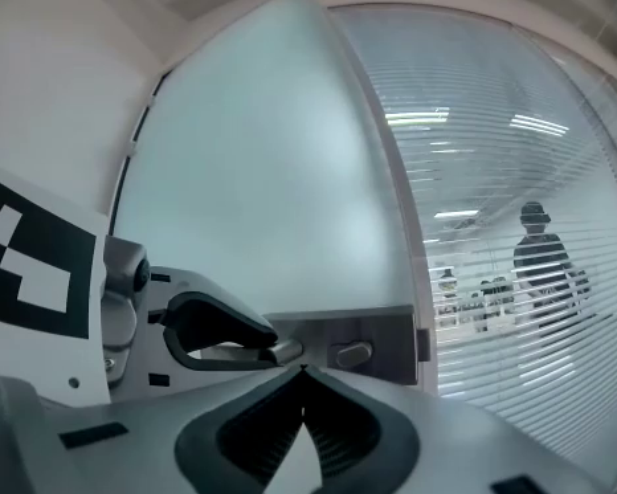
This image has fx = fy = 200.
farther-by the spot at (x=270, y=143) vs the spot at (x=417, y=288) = 16.0 cm
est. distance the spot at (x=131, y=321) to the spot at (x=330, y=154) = 42.1 cm
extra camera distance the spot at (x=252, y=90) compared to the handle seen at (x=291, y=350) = 35.0 cm
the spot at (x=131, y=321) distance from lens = 8.0 cm
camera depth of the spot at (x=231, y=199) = 42.3 cm
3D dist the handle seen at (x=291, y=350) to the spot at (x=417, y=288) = 22.1 cm
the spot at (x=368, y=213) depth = 35.4 cm
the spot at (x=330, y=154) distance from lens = 40.2 cm
